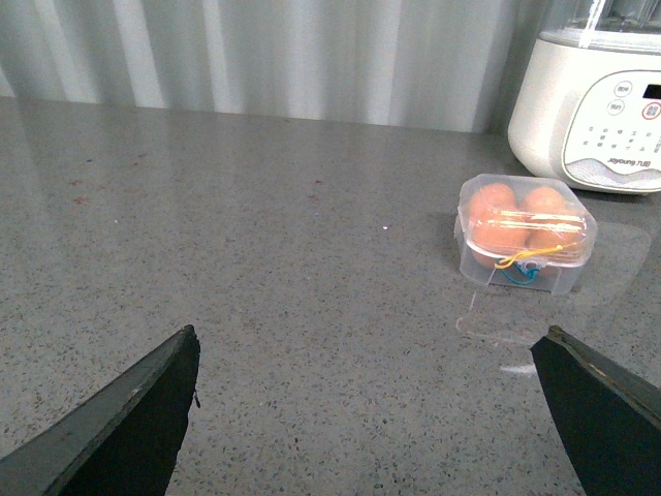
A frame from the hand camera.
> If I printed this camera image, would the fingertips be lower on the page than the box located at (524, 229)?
yes
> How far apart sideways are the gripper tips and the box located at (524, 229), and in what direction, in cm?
right by 14.4 centimeters
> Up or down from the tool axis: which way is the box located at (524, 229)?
down
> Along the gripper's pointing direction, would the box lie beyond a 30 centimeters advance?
no
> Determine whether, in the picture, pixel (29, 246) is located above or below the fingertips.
above
